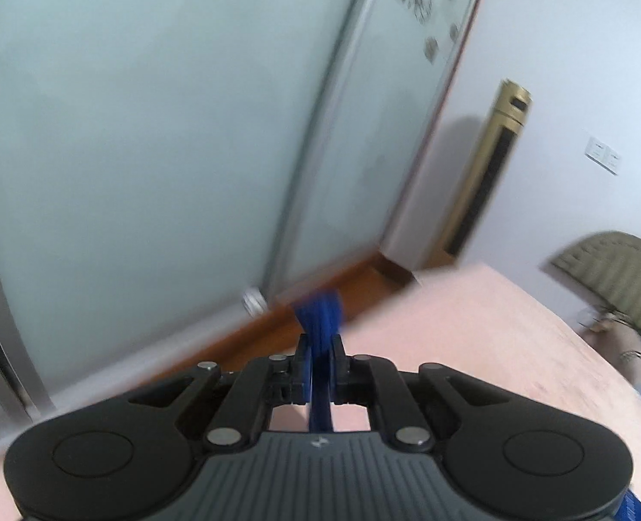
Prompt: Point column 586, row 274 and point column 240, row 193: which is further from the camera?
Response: point column 586, row 274

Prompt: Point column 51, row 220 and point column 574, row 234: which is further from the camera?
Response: point column 574, row 234

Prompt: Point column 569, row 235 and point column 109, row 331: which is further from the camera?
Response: point column 569, row 235

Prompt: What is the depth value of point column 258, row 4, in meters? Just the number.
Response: 0.408

